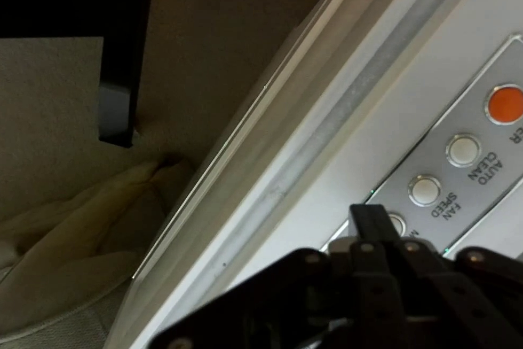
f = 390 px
**To help a person at the camera spot the FAN SPEED button near (425, 190), should I tell them it's right or left of the orange POWER button near (507, 105)?
(A) left
(B) right**
(A)

**Treated as a south-up map, would the FAN SPEED button near (425, 190) lie to the south of the orange POWER button near (507, 105)?
(A) yes
(B) no**
(B)

**If the image were rotated 90 degrees counterclockwise, would the FAN SPEED button near (425, 190) be above or below the orange POWER button near (507, 105)?
(A) below
(B) above**
(A)

**If the photo were flipped vertically, which side would the AUTO CLEAN button near (464, 149) be on, right or left?
(A) left
(B) right**
(B)

**Viewed in portrait after a clockwise quarter-turn, does the AUTO CLEAN button near (464, 149) lie toward the bottom or top?
(A) bottom
(B) top**
(A)

**If rows were numbered upward starting from the bottom edge, which of the FAN SPEED button near (425, 190) or the orange POWER button near (507, 105) would be in a higher-numbered row?
(A) the FAN SPEED button
(B) the orange POWER button**
(B)

